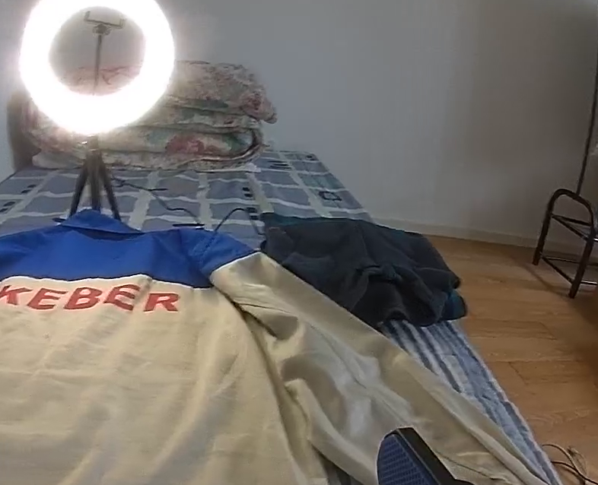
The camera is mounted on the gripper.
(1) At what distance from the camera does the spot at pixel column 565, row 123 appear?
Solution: ~206.1 cm
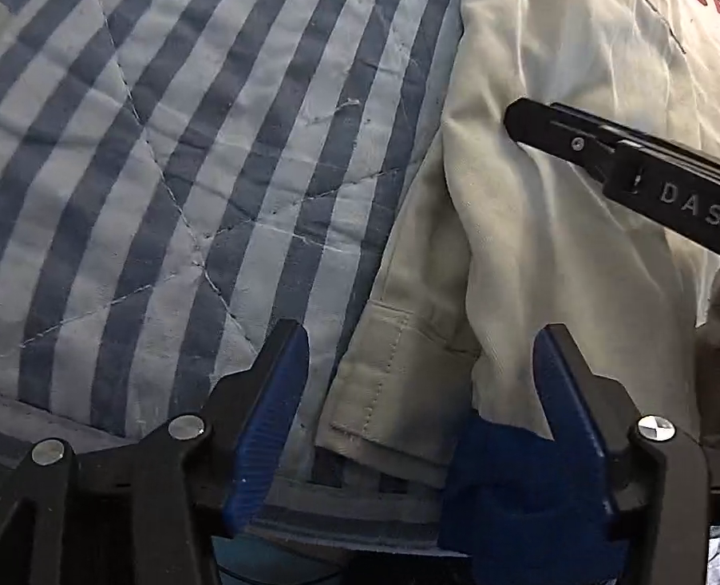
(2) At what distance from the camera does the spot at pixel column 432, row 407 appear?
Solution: ~15.8 cm
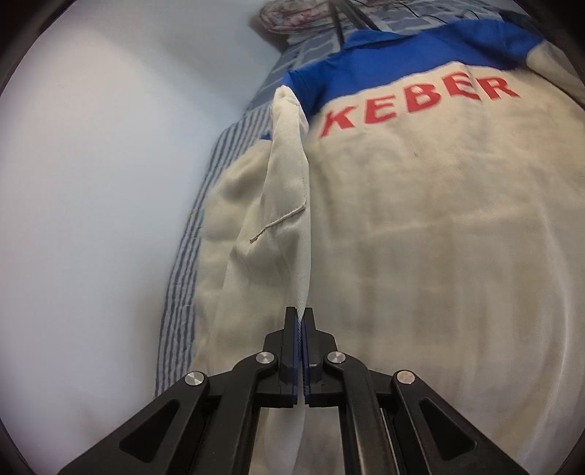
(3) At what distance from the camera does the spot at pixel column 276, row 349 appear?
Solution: ~8.9 cm
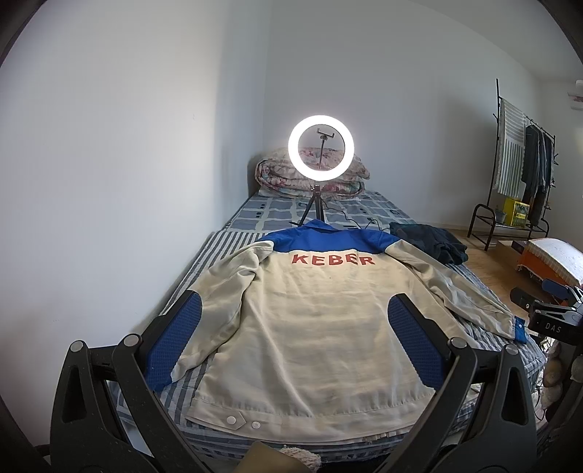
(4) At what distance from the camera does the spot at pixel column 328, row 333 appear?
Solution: ~41.9 cm
